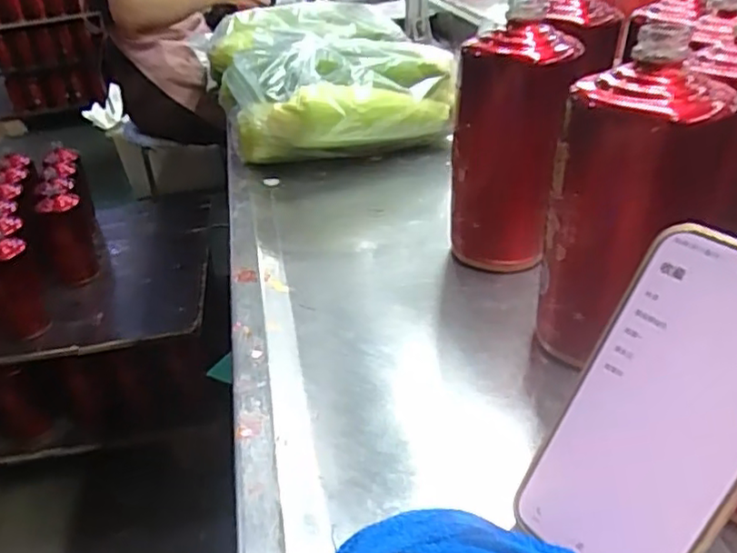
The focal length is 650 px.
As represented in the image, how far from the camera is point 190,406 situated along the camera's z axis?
1.152m

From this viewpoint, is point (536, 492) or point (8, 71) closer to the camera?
point (536, 492)

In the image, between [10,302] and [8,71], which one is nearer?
[10,302]

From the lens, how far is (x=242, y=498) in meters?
0.334

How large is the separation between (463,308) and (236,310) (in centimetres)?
16.8

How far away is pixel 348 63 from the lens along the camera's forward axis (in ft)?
2.244

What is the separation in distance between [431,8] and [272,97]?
0.741m

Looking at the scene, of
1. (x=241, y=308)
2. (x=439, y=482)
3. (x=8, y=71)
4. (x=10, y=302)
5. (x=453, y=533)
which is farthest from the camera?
(x=8, y=71)

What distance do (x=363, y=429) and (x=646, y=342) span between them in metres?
0.166

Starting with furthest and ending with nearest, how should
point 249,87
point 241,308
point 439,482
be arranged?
1. point 249,87
2. point 241,308
3. point 439,482

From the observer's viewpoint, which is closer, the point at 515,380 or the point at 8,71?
the point at 515,380

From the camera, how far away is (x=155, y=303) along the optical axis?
1251 millimetres

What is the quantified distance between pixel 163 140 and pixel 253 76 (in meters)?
0.980

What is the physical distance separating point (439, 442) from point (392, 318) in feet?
0.409

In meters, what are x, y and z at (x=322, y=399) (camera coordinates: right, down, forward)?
(-0.030, 0.079, 0.412)

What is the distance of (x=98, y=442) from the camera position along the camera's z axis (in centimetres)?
117.7

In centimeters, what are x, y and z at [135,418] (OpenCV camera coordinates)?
(-42.9, 26.2, 116.6)

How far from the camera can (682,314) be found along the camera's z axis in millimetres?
277

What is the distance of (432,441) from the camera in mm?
374

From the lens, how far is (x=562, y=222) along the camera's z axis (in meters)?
0.398

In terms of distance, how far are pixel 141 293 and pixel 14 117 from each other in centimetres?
173.3

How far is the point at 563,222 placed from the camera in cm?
39.7

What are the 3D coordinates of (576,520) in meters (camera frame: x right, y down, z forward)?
(0.093, 0.110, 0.299)
